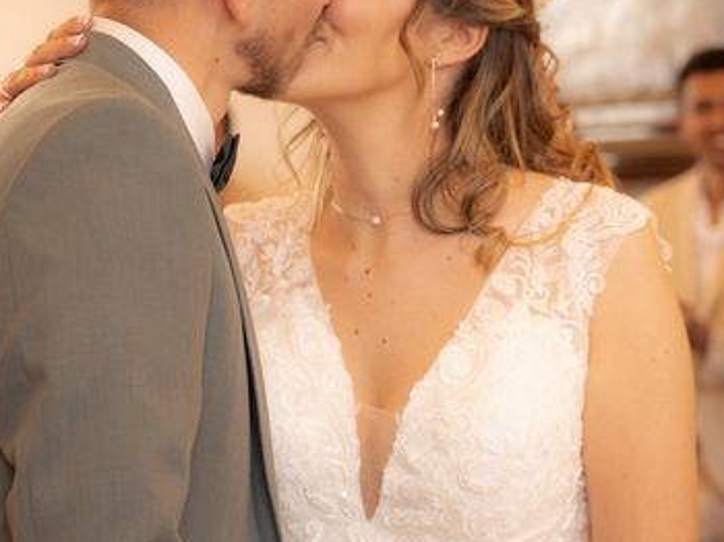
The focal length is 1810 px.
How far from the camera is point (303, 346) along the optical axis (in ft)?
7.47

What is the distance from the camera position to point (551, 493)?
213cm

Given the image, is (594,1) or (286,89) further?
(594,1)

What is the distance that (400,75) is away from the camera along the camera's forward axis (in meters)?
2.31

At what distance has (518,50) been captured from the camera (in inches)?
95.6

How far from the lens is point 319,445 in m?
2.20

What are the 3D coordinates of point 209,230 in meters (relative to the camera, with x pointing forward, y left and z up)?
(1.65, 0.14, 0.04)

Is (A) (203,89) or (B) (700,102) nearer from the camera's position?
(A) (203,89)

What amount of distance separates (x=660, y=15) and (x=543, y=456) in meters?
3.36

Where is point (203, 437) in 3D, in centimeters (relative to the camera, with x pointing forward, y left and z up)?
(168, 15, -16)

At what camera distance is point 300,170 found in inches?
104

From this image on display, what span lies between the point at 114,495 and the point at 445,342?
2.53ft

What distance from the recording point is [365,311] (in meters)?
2.31

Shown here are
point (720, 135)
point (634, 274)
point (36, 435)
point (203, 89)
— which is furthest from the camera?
point (720, 135)

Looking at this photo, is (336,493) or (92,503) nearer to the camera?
(92,503)

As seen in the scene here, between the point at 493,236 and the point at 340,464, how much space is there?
343mm

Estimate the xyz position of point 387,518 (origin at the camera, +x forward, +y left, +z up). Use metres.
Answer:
(2.18, -0.03, -0.30)

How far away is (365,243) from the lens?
7.78ft

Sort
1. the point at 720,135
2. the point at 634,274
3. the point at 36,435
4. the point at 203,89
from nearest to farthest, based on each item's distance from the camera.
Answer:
the point at 36,435
the point at 203,89
the point at 634,274
the point at 720,135

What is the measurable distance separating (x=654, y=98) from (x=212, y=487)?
3836 mm

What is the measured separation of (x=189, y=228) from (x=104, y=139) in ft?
0.36

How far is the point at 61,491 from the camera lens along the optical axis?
1.52 metres

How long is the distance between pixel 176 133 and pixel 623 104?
3.87m
